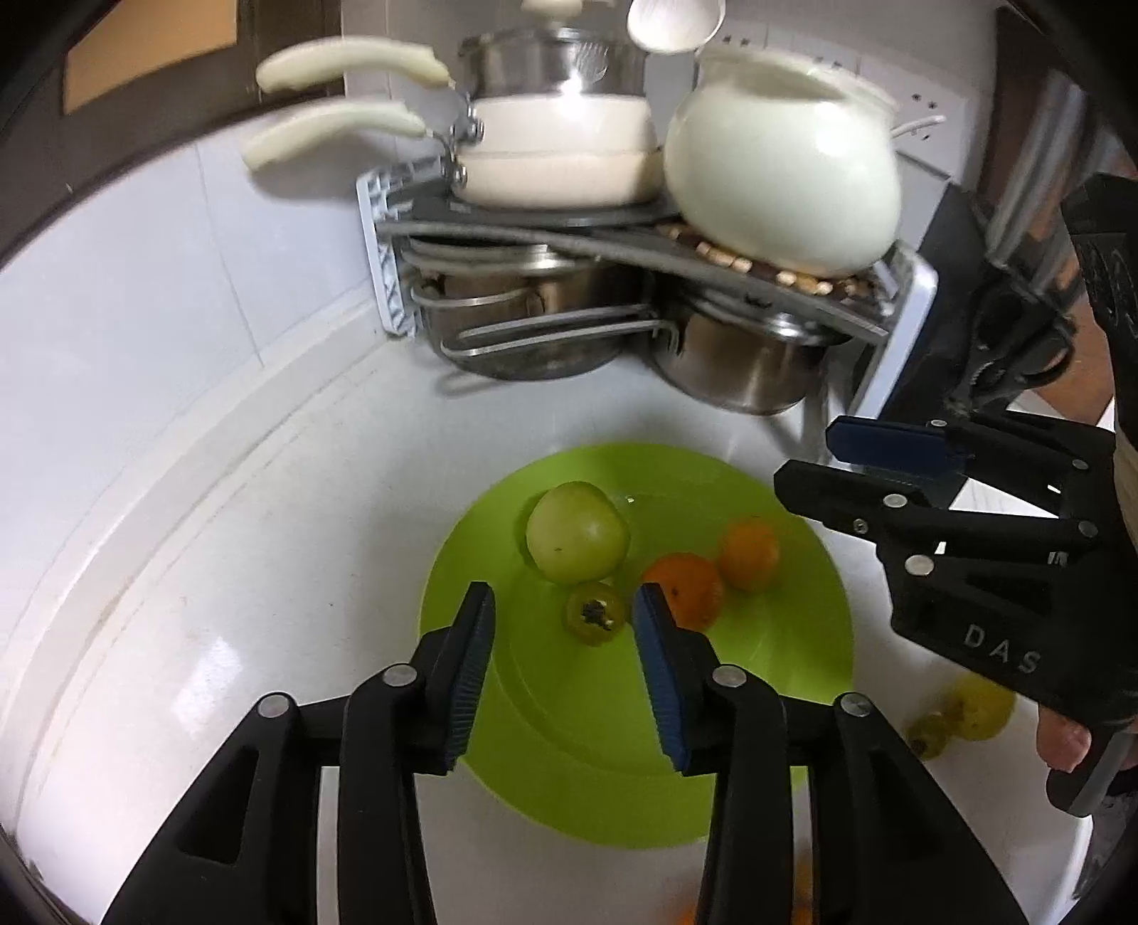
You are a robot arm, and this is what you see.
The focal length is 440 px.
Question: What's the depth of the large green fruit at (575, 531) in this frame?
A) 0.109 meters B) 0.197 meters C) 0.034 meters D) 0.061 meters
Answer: B

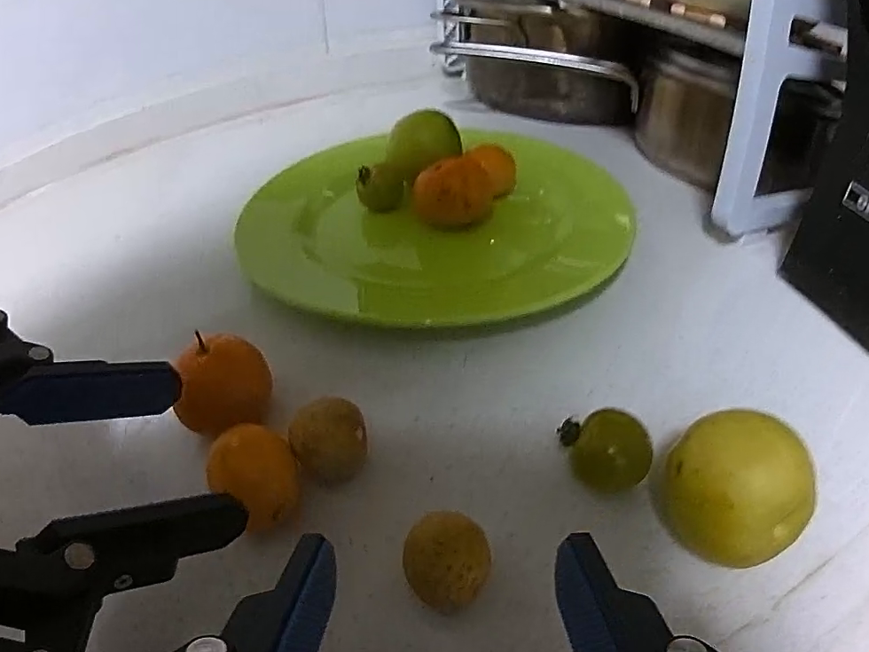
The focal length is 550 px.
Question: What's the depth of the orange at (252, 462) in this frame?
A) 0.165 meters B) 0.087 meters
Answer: A

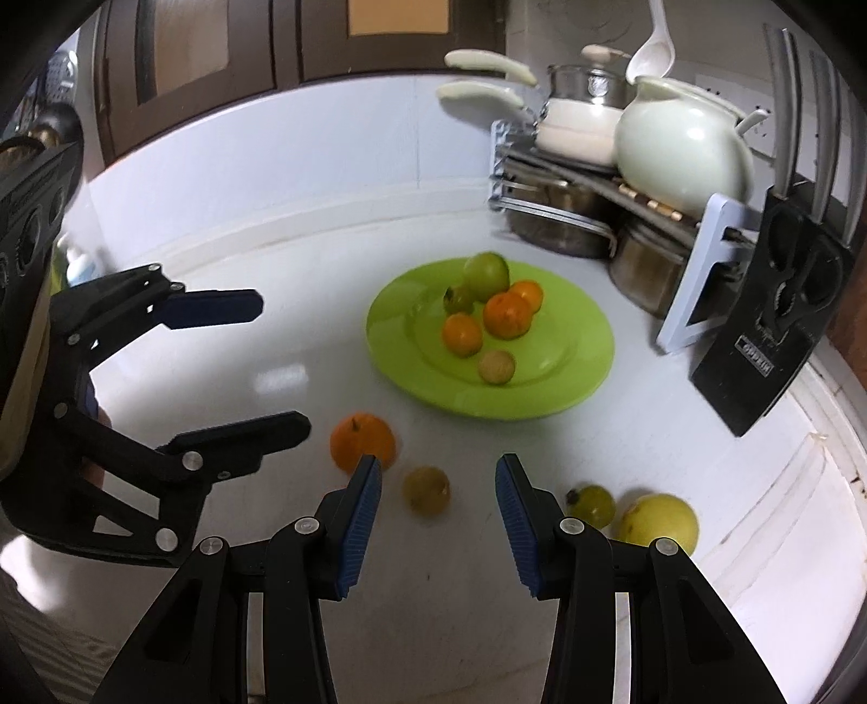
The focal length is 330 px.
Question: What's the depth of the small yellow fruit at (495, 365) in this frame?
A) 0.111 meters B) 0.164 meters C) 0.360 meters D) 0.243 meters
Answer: D

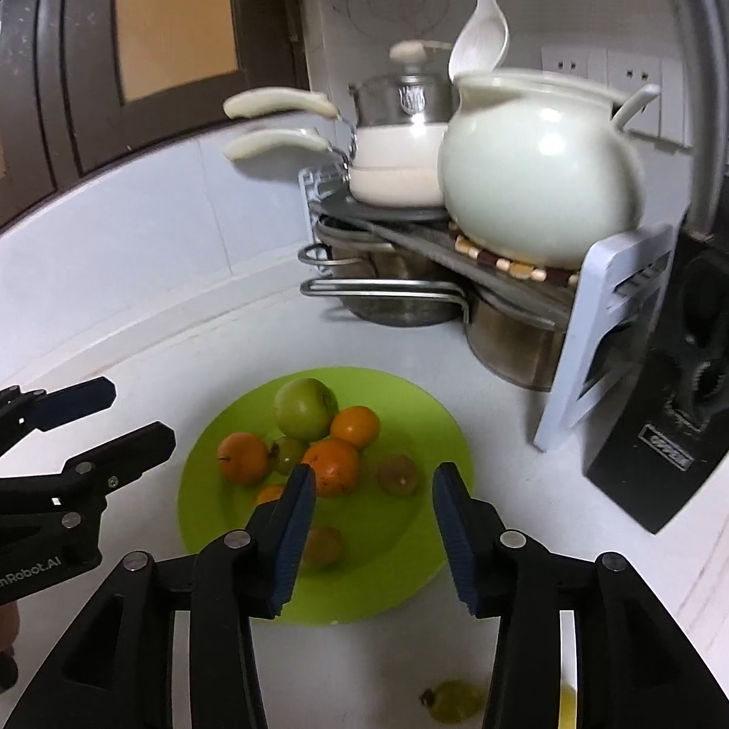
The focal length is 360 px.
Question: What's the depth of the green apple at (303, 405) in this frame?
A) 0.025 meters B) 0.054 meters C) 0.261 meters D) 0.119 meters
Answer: C

